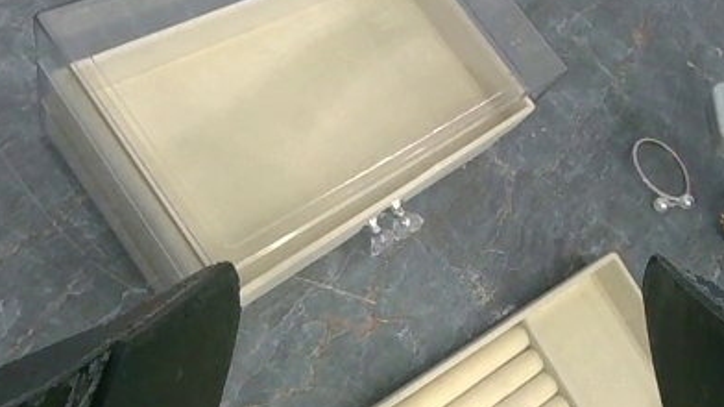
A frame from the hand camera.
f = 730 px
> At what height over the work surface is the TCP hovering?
The drop is 255 mm.
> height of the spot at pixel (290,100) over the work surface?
It's 42 mm up.
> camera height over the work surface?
It's 384 mm up.
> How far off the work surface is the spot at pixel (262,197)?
It's 42 mm up.
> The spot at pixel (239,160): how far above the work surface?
It's 43 mm up.
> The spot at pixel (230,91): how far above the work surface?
It's 43 mm up.
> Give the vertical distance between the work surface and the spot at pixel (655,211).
Its height is 0 mm.
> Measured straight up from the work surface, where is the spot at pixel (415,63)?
Its height is 42 mm.
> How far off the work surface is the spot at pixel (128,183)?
Its height is 76 mm.
